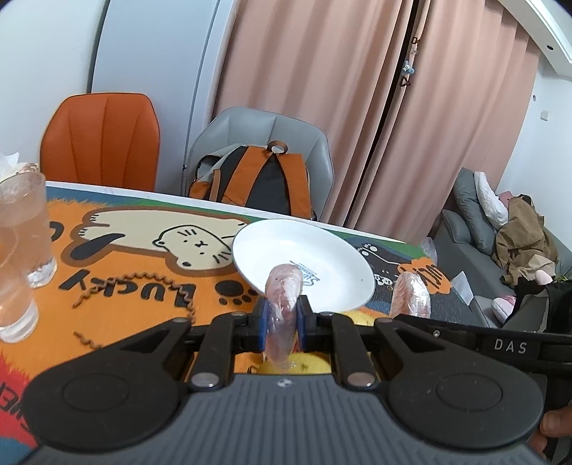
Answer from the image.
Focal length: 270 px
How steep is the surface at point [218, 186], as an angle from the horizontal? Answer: 41 degrees
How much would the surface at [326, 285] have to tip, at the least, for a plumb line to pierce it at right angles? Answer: 1 degree
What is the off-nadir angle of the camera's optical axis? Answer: 61 degrees
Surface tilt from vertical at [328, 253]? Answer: 52 degrees
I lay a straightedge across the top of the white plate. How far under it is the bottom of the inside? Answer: 3 cm
